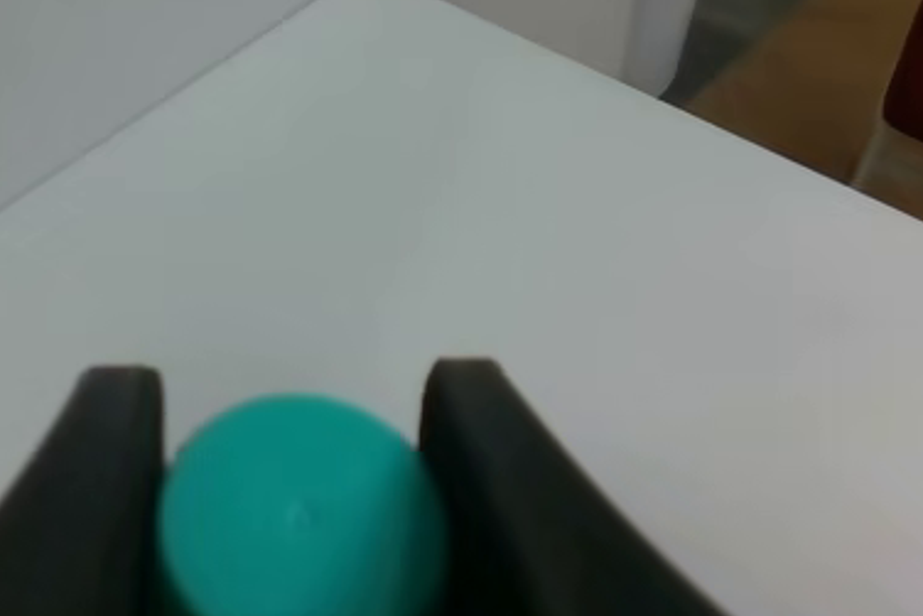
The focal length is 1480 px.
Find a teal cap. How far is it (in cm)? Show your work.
Location: (300, 521)
Endpoints: (158, 541), (445, 541)
Size in pixels = 445 - 158 = 287 px
Real size ≈ 2.0 cm
Depth = focal length * real size / size in pixels = 1480 * 2.0 / 287 = 10.3 cm
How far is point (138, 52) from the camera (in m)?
0.628
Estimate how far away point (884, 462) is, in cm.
51.8
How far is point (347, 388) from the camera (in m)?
0.539
